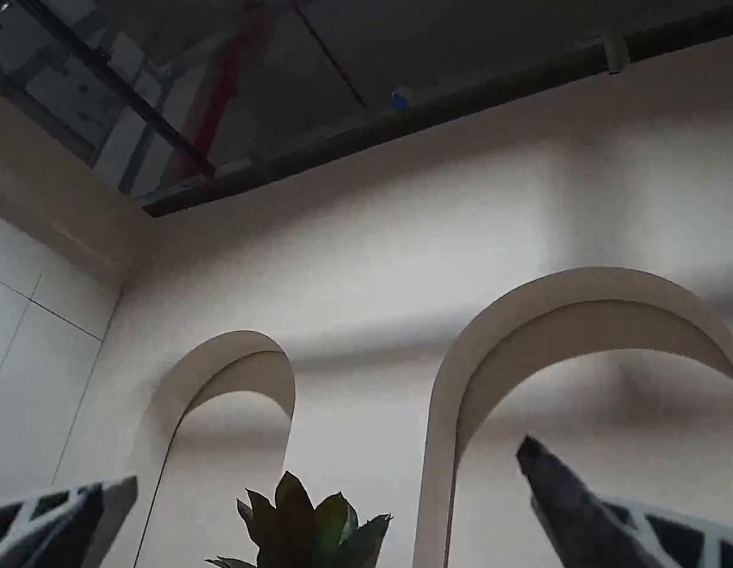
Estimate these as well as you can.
distance camera to the point at (83, 176): 2.73 m
the point at (97, 196) vs the point at (348, 356) nearer camera: the point at (348, 356)
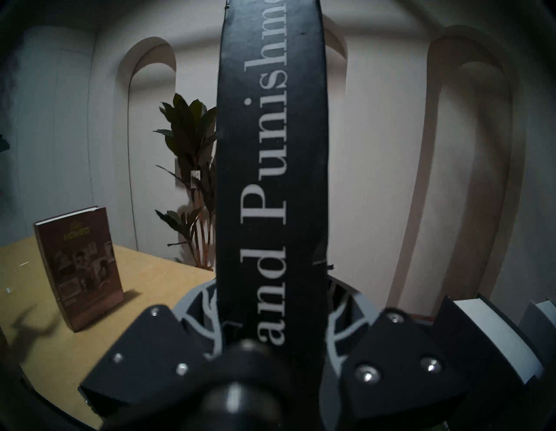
distance camera to the point at (107, 54): 1.61 m
the point at (224, 207) vs the point at (174, 225) nearer camera: the point at (224, 207)
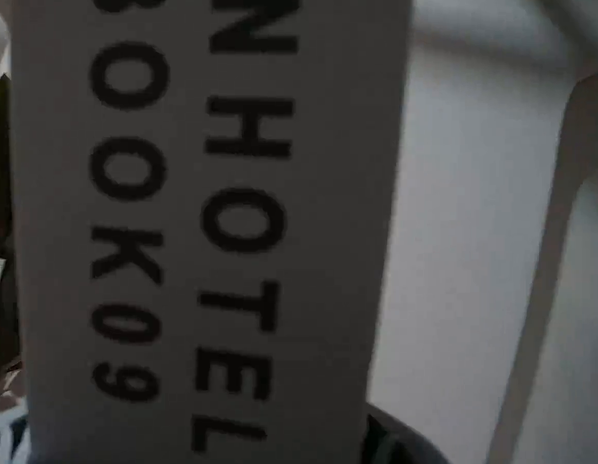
distance camera to the point at (422, 354): 1.39 m
the point at (587, 154) vs the point at (441, 359) nearer camera: the point at (441, 359)
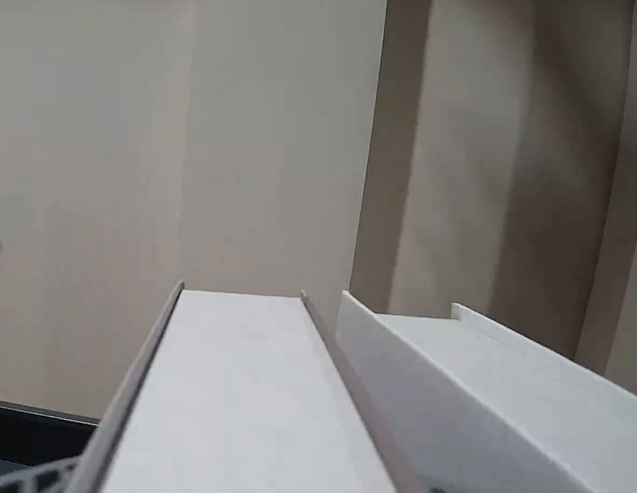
distance camera to the point at (499, 33): 1.62 m
